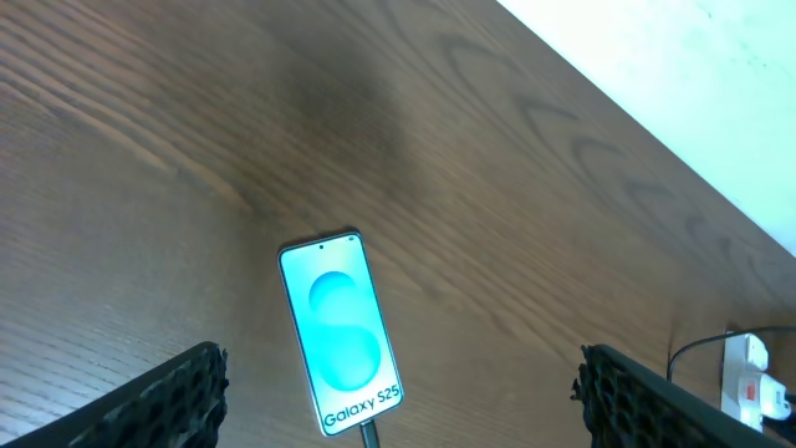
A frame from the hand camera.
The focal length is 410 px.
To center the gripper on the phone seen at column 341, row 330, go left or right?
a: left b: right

a: left

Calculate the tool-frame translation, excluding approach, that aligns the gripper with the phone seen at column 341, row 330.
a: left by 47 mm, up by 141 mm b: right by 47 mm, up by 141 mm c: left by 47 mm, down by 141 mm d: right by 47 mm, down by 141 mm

c: left by 47 mm, down by 141 mm

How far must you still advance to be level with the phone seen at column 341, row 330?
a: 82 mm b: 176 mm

b: 176 mm

